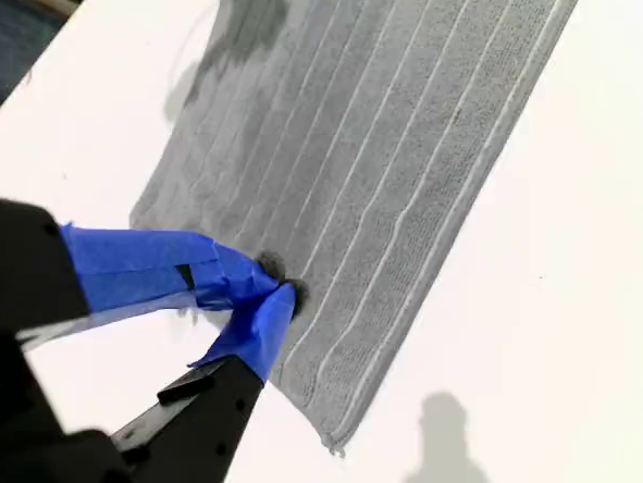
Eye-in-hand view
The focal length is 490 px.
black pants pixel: no black pants visible
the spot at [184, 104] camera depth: 42.5cm
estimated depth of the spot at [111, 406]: 39.7cm
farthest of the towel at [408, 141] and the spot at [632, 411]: the towel at [408, 141]
